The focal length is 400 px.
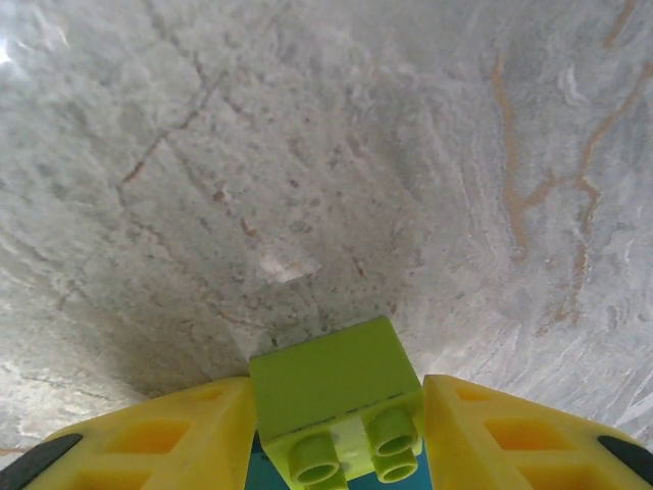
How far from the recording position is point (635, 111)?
7.0 centimetres

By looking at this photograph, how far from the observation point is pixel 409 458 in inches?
3.29

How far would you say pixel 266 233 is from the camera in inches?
2.56

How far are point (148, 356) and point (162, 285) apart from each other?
0.019m

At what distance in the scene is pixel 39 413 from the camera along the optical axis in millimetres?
78

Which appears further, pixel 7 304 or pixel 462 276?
pixel 462 276

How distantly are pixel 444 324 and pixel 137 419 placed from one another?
2.68 inches

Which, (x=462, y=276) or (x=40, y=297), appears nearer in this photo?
(x=40, y=297)

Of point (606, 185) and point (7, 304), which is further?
point (606, 185)

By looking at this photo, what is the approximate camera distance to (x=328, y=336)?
0.085 meters

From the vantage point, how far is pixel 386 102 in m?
0.056

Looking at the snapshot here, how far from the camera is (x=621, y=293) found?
0.370 feet

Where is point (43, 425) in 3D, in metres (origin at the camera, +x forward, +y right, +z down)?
(0.080, -0.058, 0.036)

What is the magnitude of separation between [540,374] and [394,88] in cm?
11.9

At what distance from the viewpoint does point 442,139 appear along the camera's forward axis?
6.3 cm

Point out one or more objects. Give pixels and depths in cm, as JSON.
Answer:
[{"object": "yellow-green lego", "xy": [327, 383], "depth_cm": 7.9}]

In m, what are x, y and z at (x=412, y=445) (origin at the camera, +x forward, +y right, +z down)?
(0.085, 0.017, 0.042)

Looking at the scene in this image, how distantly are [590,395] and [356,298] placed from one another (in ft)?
0.452
